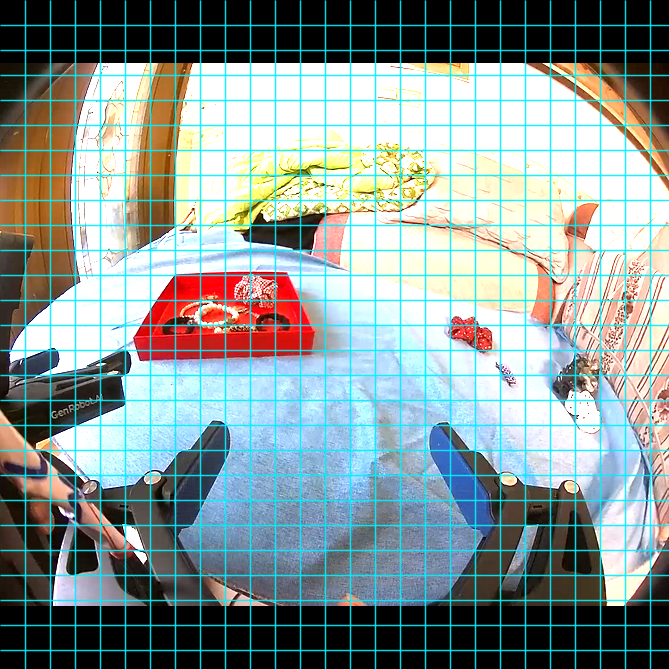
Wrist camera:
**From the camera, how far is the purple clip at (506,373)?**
0.353 m

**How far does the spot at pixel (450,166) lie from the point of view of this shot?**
0.589 m

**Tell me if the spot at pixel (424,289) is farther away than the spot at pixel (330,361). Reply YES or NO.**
YES

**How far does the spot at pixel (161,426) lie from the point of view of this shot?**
0.204 m

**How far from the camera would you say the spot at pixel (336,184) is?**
0.673 m

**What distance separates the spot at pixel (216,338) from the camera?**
0.288 m

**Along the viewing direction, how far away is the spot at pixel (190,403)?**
0.235 m

